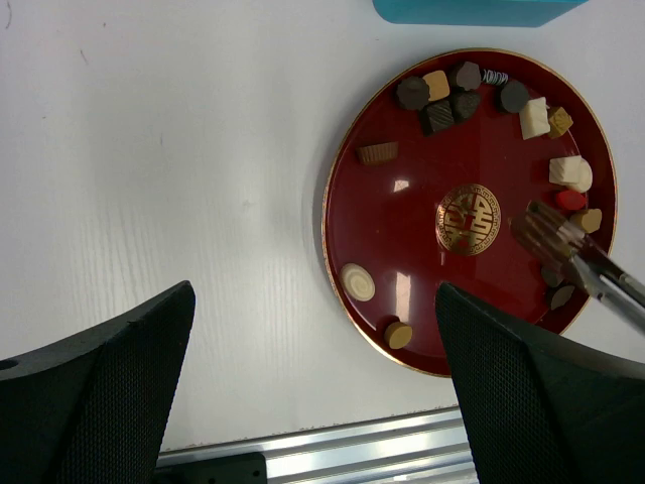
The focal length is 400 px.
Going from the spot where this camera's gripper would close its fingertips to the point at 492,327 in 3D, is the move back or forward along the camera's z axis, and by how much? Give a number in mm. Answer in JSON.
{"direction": "back", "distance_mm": 47}

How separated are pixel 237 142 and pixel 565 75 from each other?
0.33 metres

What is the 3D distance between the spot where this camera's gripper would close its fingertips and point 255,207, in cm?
20.5

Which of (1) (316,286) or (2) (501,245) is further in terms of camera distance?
(2) (501,245)

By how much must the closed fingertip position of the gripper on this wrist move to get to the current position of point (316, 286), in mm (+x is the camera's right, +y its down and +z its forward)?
(-3, 21, 212)

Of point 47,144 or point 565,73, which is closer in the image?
point 47,144

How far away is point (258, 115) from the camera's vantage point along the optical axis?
0.33m

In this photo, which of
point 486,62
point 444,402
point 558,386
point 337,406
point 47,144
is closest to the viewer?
point 558,386

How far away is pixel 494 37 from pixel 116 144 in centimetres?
34.8

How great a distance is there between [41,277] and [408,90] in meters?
0.34

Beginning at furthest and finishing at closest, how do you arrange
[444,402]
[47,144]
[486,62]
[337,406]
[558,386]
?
[444,402], [337,406], [486,62], [47,144], [558,386]

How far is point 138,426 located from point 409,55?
0.35m

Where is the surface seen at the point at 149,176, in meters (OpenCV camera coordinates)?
(-0.141, -0.054, 0.319)

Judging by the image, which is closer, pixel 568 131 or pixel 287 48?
pixel 287 48

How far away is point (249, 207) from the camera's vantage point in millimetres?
339

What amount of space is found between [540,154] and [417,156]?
0.13 meters

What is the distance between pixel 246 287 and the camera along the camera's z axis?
13.70 inches

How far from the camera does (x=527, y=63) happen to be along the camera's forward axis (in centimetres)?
34.9

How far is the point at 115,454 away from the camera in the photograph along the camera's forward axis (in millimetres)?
92

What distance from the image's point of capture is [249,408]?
0.36 m

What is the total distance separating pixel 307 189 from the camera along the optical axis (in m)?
0.35

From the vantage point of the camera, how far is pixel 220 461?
36.4 cm

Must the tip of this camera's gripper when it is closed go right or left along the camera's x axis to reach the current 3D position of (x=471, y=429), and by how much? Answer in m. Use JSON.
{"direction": "right", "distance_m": 0.048}

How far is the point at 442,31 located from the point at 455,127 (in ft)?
0.28

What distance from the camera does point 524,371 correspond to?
87 millimetres

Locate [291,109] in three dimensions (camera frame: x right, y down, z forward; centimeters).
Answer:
(-2.7, -11.5, 33.6)

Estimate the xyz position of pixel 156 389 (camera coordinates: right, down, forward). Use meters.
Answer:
(-0.049, 0.043, 0.115)
